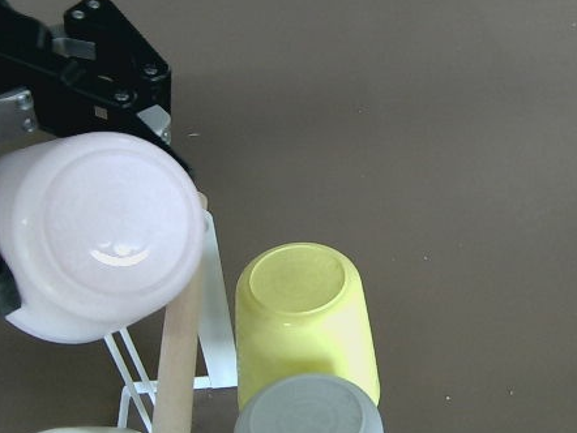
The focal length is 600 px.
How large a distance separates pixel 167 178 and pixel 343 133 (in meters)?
0.377

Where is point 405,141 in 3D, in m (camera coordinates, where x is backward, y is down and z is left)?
(-0.576, -0.072, -0.112)

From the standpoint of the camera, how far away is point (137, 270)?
21.9cm

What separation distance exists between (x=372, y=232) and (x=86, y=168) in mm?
317

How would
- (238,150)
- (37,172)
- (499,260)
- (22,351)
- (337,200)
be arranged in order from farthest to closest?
1. (238,150)
2. (337,200)
3. (499,260)
4. (22,351)
5. (37,172)

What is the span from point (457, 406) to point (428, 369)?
0.103 feet

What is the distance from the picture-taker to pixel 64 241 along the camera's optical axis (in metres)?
0.212

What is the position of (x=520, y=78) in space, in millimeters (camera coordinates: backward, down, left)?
(-639, -149, -250)

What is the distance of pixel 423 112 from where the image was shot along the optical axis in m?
0.604

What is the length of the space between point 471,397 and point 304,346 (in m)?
0.195

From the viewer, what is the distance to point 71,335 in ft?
0.740

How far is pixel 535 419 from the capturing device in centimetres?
38.6

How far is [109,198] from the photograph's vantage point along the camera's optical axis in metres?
0.219

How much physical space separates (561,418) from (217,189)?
328 mm

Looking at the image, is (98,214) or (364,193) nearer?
(98,214)

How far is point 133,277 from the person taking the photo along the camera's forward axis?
21.8 cm

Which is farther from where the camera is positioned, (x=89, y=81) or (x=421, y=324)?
(x=421, y=324)

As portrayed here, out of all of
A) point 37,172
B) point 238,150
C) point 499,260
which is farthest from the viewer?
point 238,150

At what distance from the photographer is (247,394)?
28.1 centimetres

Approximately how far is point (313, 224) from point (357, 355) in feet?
0.806

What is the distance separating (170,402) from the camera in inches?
8.59

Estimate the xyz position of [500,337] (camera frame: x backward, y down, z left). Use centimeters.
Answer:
(-42.8, 8.8, -15.4)

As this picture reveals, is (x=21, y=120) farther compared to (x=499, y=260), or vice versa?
(x=499, y=260)
